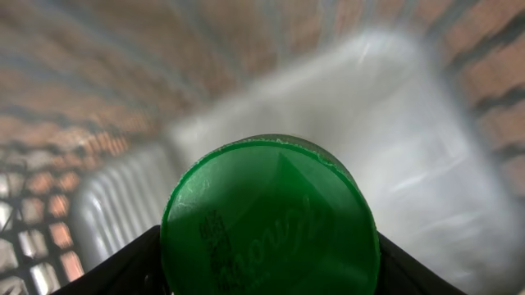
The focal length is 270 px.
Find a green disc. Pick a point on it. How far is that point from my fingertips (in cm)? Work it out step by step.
Where the fingertips would meet: at (261, 242), depth ≈ 9.5 cm
Green disc: at (268, 233), depth ≈ 7.9 cm
Ahead = object depth - fingertip depth = 7.9 - 9.5 = -1.6 cm
Right of the fingertips ≈ 0.2 cm
Down from the fingertips ≈ -0.8 cm
Total distance = √(ahead² + right² + down²) = √((-1.6)² + 0.2² + (-0.8)²) = 1.8 cm
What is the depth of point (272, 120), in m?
0.23
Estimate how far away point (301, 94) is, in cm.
22.8
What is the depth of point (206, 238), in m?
0.08
